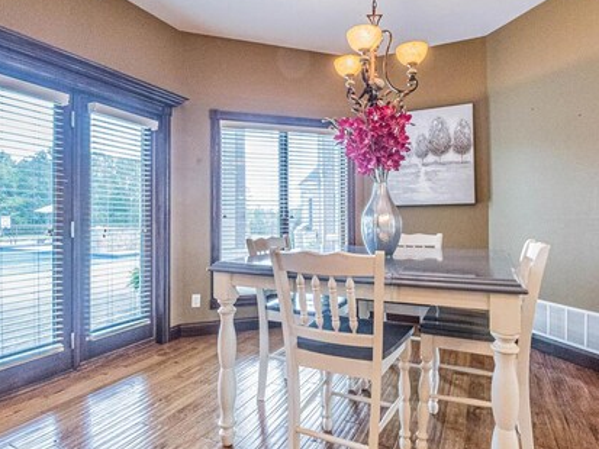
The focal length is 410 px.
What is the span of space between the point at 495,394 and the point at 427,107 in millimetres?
3148

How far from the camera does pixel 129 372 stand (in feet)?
9.33

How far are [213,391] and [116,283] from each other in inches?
49.4

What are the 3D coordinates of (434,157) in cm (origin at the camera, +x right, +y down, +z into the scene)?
(130, -66, 395)

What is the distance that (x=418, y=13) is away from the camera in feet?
11.1

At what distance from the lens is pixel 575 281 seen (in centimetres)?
304

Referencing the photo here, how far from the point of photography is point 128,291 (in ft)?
10.8

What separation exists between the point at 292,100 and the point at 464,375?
112 inches

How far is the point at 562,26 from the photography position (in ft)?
10.2

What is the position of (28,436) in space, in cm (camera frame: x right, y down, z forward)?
(-133, 104, 202)

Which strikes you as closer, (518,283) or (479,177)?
(518,283)

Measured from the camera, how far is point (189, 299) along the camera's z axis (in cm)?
372

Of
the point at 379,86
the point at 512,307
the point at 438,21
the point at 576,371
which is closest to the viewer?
the point at 512,307

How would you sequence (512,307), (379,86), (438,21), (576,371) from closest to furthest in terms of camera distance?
(512,307) → (379,86) → (576,371) → (438,21)

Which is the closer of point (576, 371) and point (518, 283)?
point (518, 283)

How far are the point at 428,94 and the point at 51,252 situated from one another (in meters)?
3.52

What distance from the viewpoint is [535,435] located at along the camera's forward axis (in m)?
2.04

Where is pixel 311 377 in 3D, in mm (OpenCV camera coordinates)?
(76, 1033, 2784)

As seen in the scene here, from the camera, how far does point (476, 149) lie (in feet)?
12.6

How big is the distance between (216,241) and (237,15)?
6.45 feet

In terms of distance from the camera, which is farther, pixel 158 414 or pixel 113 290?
pixel 113 290

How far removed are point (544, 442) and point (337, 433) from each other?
0.98 metres

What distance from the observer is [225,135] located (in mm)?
3881
